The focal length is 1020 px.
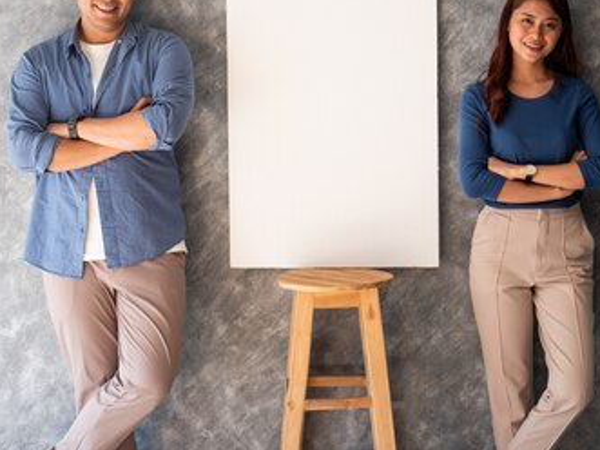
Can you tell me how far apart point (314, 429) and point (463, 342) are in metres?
0.63

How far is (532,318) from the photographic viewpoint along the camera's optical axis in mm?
3501

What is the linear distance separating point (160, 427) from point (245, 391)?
0.34m

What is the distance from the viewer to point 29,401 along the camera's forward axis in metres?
3.78

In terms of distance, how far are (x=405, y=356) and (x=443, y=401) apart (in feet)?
0.71

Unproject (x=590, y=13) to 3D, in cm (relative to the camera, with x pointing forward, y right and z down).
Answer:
(358, 102, -74)

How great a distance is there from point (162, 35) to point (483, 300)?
1.41m

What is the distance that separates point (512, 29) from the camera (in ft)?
11.2

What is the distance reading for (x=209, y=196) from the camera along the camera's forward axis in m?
3.68

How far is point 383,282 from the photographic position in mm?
3306

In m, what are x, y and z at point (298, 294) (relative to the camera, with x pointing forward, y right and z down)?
(3.32, -0.01, 0.23)

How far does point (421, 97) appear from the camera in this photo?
360 cm

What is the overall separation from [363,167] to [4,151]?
1.29 metres

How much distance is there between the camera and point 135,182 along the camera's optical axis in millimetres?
3418

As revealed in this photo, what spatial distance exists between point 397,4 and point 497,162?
67 cm

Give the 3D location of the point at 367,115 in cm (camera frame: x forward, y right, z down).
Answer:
(361, 24, -39)

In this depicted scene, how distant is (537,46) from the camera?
339 centimetres

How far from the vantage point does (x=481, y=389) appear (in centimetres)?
370
